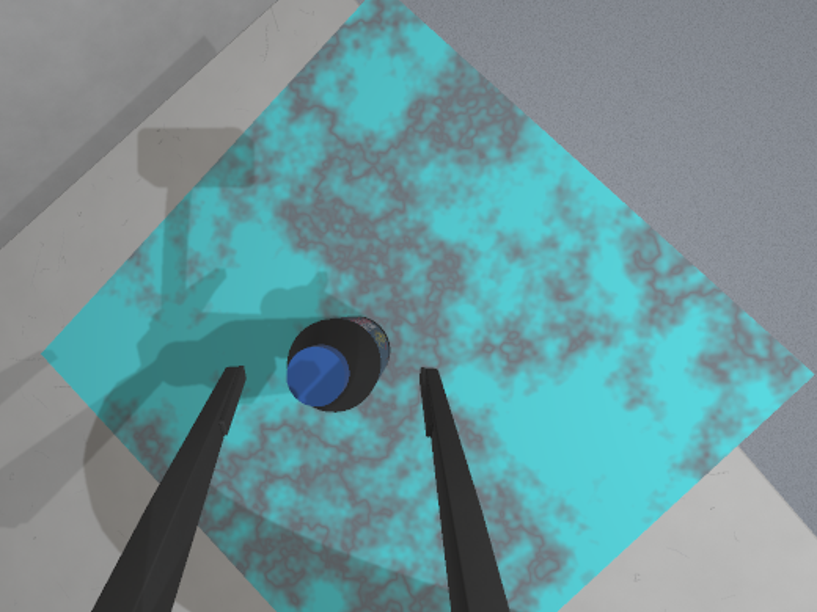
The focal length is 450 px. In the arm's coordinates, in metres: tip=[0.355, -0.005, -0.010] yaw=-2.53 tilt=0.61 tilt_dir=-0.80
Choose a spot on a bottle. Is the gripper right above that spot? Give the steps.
Bottle: pixel (329, 367)
Going straight down, the gripper lands at: (363, 349)
Gap right in the picture ≈ -0.013 m
Gap up in the picture ≈ -0.007 m
Picture right, in the arm's axes = (cos(yaw), sin(yaw)) = (cos(-2.53), sin(-2.53)) = (-0.819, -0.574)
Picture up, in the arm's axes = (-sin(yaw), cos(yaw)) = (0.574, -0.819)
Move = gap right × picture right + gap up × picture up = -0.013 × (-0.819, -0.574) + (-0.007) × (0.574, -0.819) = (0.007, 0.013) m
New position = tip + move = (0.355, -0.005) + (0.007, 0.013) = (0.362, 0.008) m
Length of the move = √(0.007² + 0.013²) = 0.015 m
Lined up (within 0.02 m)? 0.015 < 0.02, so yes
